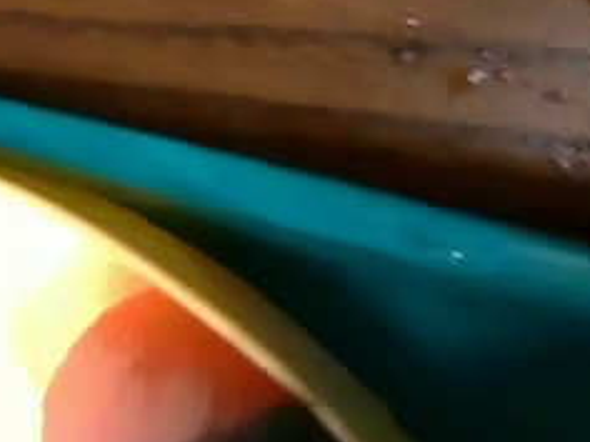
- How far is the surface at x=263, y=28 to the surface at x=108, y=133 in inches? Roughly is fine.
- About 1 in.
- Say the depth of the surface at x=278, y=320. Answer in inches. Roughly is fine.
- About 4 in.
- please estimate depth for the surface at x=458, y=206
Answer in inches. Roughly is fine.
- About 3 in.
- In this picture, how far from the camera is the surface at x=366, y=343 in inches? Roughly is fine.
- About 4 in.
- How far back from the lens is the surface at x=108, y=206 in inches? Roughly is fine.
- About 4 in.
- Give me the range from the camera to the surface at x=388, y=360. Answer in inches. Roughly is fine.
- About 4 in.
